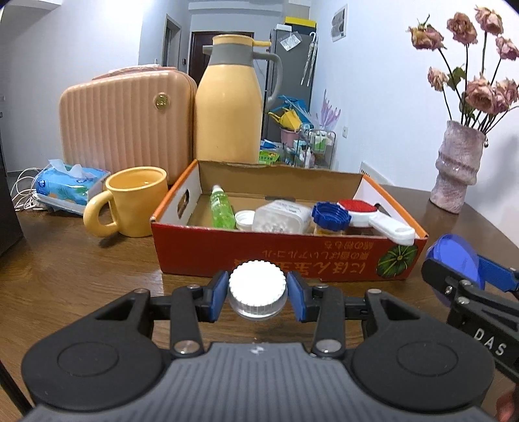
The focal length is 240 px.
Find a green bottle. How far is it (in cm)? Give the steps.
Pixel: (222, 208)
Endpoints: (210, 209), (231, 206)
Apparent size = √((231 - 210)² + (209 - 206)²) = 21 px
Physical size ≈ 3.1 cm
Distance from the camera = focal length · physical size / apparent size = 240 · 3.1 / 21 = 35.4 cm
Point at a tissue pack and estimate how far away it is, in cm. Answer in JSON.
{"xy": [70, 185], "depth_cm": 31.9}
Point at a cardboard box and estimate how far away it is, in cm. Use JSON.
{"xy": [285, 256], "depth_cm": 25.0}
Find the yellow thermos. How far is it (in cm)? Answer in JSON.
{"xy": [229, 101], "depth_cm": 39.9}
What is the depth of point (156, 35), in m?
2.199
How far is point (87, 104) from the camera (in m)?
0.351
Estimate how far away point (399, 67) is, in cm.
96.1
